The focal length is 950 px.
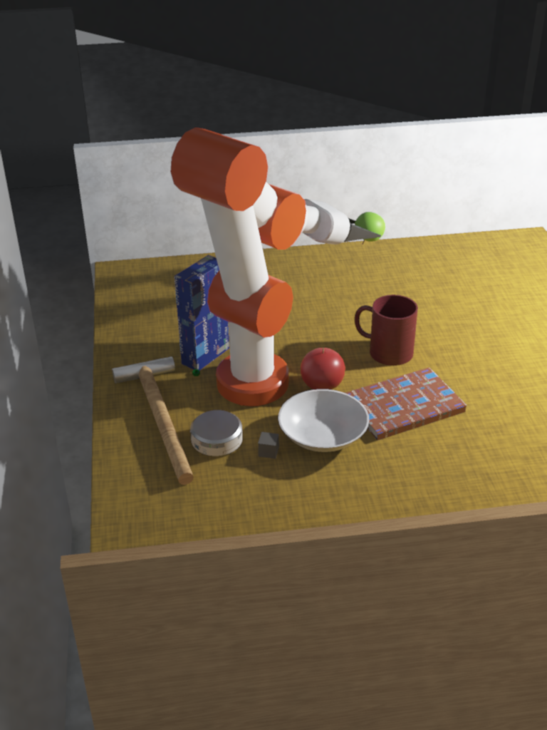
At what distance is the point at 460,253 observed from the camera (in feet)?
6.837

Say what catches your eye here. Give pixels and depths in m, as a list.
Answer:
- can [216, 433]: 1.556 m
- book [407, 403]: 1.644 m

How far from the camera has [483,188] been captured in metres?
2.100

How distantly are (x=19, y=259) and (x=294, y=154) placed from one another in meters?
0.626

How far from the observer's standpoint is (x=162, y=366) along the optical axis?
5.667ft

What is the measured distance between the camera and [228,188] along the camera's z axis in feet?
4.454

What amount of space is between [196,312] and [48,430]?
0.721 meters

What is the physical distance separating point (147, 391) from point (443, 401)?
0.515 meters

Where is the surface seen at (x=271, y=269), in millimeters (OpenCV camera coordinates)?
(-5, -204, 2036)

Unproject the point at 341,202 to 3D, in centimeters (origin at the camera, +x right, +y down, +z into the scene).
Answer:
(14.8, -35.4, 207.0)

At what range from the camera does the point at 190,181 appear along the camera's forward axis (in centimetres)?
139.0

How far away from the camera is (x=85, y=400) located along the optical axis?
2.965m

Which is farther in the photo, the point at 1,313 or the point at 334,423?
the point at 1,313

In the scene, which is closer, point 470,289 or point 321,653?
point 321,653

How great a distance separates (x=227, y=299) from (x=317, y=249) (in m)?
0.580

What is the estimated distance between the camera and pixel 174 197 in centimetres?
200.8

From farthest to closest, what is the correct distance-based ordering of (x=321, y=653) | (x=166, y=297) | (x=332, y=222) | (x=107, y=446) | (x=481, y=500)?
(x=166, y=297) > (x=332, y=222) > (x=107, y=446) > (x=481, y=500) > (x=321, y=653)

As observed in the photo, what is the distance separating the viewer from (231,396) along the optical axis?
65.42 inches
